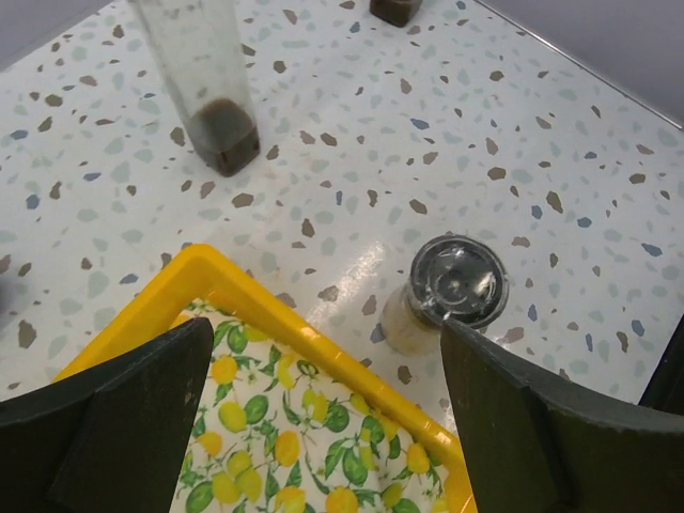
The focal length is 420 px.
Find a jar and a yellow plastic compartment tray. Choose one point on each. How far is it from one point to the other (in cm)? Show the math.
Jar: pixel (193, 37), depth ≈ 27.3 cm
Yellow plastic compartment tray: pixel (200, 273), depth ≈ 33.5 cm
Gap in the image plane ≈ 15.9 cm
Depth gap = 33.5 − 27.3 = 6.2 cm
Total distance = √(gap in the image plane² + depth gap²) = √(15.9² + 6.2²) = 17.1 cm
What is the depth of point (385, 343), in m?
0.373
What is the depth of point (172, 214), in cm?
40.0
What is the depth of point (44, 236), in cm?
38.3
